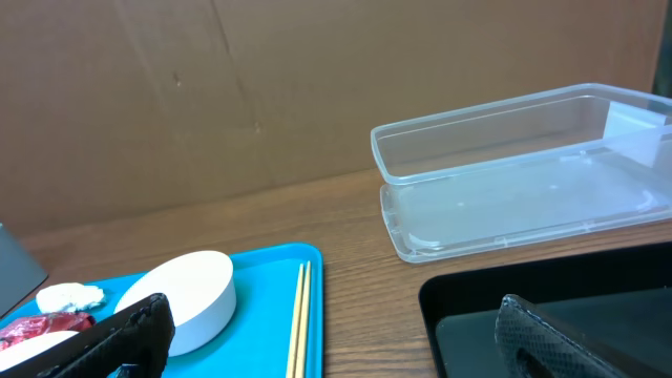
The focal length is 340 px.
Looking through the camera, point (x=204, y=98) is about 58 cm away.
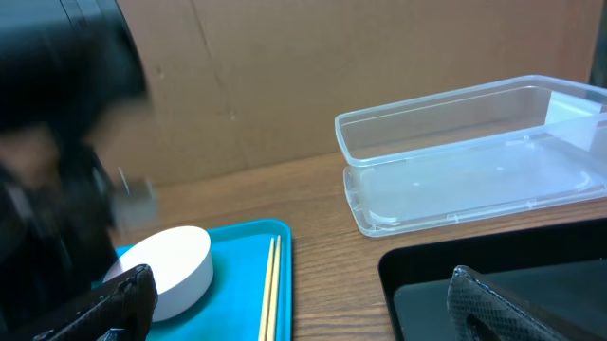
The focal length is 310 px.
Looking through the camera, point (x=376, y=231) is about 38 cm away.
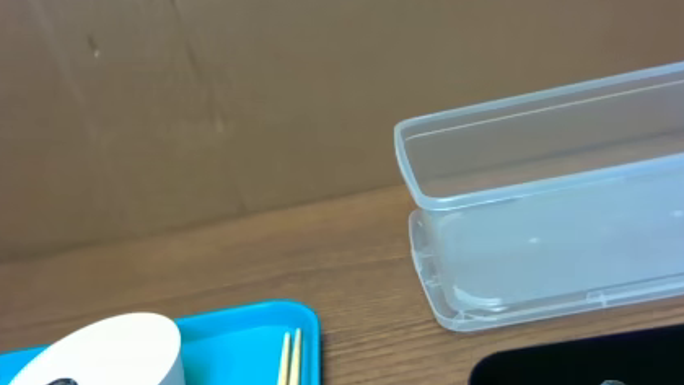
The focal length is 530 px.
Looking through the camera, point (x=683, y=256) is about 37 cm away.
